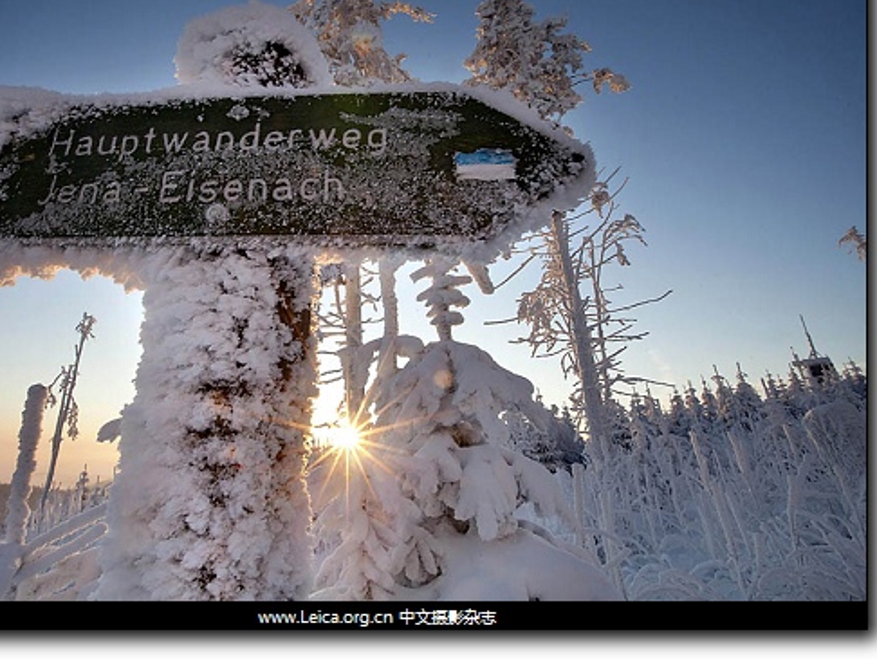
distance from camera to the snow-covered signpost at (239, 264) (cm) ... 70.1
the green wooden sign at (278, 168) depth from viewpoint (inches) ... 29.9
